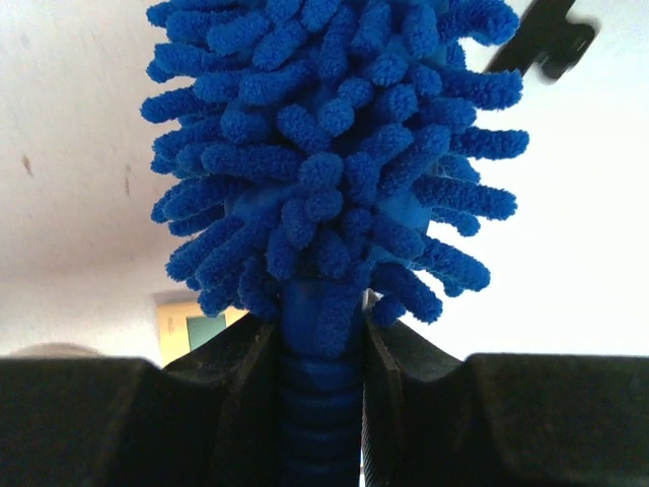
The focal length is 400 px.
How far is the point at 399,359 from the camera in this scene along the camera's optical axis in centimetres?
7.9

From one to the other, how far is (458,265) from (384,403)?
40mm

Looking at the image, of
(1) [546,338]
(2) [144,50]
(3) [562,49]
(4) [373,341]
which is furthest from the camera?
(1) [546,338]

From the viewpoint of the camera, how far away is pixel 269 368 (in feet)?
0.304

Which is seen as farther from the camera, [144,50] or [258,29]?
[144,50]

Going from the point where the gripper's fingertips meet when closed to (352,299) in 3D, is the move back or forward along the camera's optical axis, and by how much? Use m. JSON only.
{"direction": "back", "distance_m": 0.049}

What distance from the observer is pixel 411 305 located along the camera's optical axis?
99 millimetres

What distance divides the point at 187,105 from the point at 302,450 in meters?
0.099

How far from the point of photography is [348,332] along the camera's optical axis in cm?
10.2

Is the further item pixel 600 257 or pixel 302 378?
pixel 600 257

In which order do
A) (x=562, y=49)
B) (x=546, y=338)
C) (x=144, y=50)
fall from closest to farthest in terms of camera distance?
(x=144, y=50)
(x=562, y=49)
(x=546, y=338)

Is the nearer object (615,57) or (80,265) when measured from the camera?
(80,265)

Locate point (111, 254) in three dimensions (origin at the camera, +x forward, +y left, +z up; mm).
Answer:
(240, 130, -7)

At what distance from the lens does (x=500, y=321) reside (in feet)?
0.911

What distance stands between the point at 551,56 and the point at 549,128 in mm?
46

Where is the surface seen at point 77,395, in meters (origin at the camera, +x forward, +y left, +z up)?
(0.032, 0.020, -0.012)

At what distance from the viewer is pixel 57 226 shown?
23.5 centimetres

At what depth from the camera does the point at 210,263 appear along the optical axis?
0.336ft

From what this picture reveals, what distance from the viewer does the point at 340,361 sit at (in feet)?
0.332

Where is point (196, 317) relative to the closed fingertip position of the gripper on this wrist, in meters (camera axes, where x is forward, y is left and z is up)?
(0.087, 0.075, -0.026)

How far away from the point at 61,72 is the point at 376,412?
256 mm

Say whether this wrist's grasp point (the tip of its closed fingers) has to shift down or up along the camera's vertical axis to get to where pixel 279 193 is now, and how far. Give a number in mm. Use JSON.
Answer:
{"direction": "up", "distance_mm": 31}

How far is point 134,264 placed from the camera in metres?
0.243

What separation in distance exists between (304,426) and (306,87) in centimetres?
8.7

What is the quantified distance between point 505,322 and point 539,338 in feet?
0.099

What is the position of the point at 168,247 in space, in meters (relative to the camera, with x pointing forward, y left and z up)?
(0.244, 0.096, -0.002)

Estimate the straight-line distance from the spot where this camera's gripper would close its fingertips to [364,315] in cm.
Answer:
4.5
